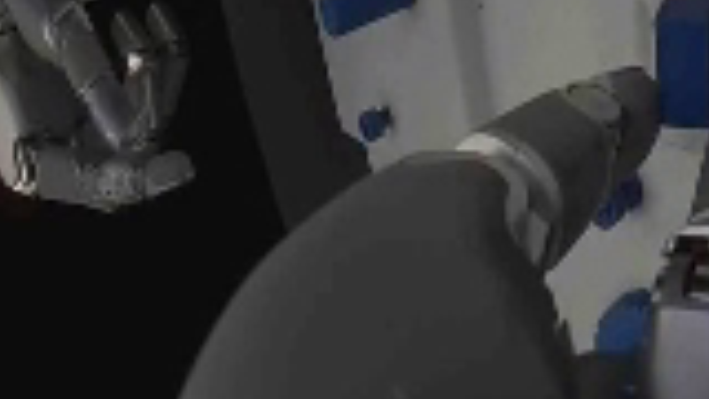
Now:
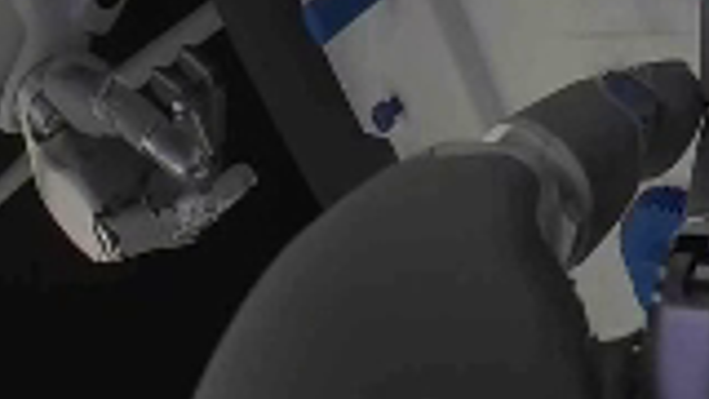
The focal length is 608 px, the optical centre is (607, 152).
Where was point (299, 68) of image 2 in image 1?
[284, 40]
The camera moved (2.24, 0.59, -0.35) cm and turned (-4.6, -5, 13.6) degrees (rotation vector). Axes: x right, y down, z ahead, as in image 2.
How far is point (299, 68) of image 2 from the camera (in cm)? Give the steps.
In image 1: (284, 40)
Lens distortion: too large to triangulate
Estimated depth ~ 45.6 cm
